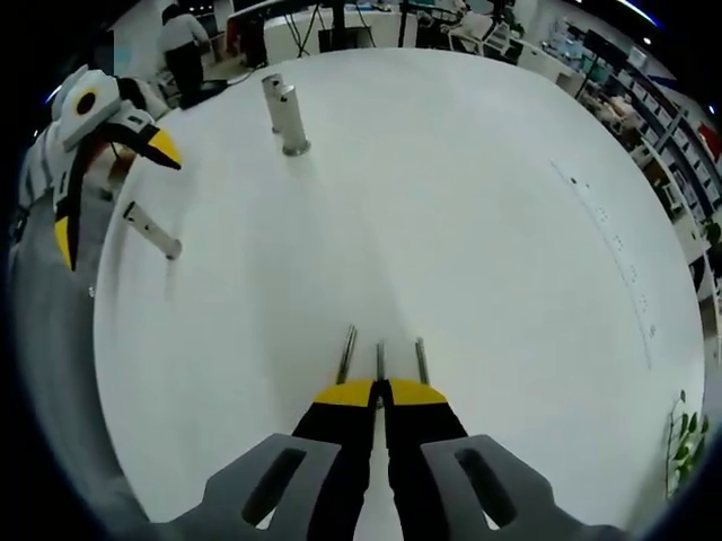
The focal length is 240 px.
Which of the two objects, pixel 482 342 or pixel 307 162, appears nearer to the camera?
pixel 482 342

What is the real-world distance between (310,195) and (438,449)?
0.560ft

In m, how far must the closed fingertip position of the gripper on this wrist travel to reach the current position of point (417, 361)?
0.026

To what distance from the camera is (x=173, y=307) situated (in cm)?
13.0

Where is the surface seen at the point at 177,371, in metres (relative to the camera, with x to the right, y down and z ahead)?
(-0.134, 0.066, 0.113)

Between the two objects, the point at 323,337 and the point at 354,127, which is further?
the point at 354,127

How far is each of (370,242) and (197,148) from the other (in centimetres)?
25.4

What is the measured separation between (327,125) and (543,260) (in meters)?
0.234

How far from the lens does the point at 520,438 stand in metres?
0.104

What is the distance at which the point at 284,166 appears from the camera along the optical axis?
18.1 centimetres

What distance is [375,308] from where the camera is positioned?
137 mm

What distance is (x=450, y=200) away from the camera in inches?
6.69

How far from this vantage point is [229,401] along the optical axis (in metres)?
0.110

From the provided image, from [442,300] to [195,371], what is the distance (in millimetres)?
167

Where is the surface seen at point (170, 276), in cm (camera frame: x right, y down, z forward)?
(-15.9, 0.1, 13.9)

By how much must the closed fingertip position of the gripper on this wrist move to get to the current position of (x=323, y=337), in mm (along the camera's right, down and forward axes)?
(-32, -27, 4)

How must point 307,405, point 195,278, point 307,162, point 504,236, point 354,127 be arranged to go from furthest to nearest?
1. point 354,127
2. point 307,162
3. point 504,236
4. point 195,278
5. point 307,405

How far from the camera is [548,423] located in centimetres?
10.7

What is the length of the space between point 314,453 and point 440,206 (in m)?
0.167

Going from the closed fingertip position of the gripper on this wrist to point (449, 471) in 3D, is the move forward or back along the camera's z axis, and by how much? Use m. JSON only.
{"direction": "back", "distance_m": 0.084}

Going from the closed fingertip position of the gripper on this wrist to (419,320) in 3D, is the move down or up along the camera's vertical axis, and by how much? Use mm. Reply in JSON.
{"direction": "up", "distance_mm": 36}

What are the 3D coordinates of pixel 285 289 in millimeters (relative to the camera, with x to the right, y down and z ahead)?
(-53, 8, 140)

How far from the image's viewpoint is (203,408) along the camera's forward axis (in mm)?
106

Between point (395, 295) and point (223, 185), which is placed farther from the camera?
point (223, 185)

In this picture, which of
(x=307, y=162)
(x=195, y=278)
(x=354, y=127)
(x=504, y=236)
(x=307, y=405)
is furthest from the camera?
(x=354, y=127)

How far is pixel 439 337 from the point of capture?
0.430 feet

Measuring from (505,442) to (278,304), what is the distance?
16.7 cm
